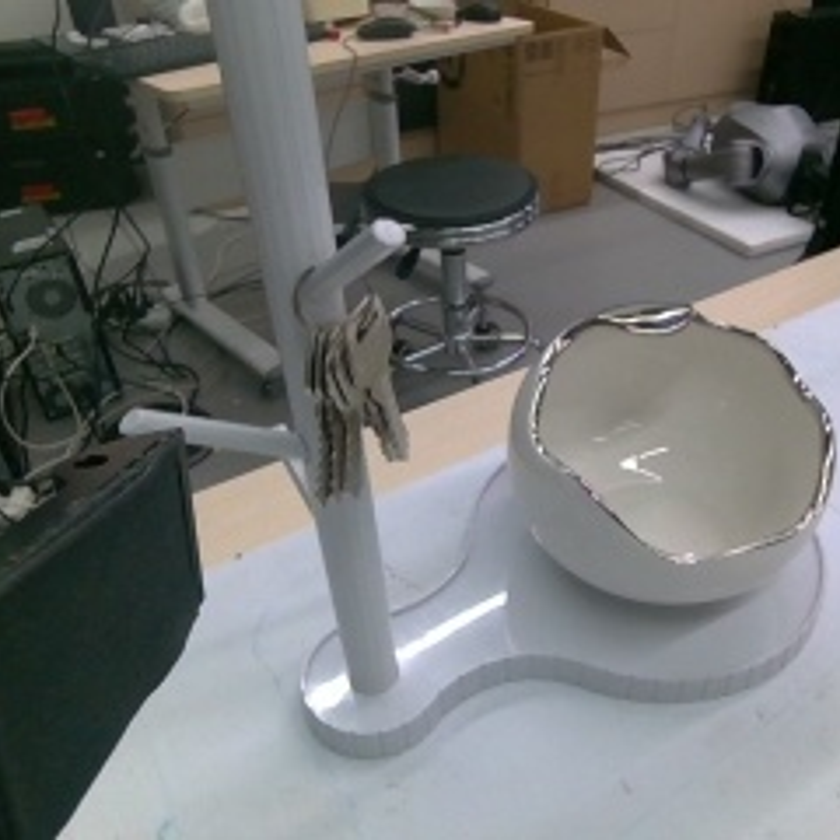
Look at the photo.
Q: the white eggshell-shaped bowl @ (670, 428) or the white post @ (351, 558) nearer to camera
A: The white post.
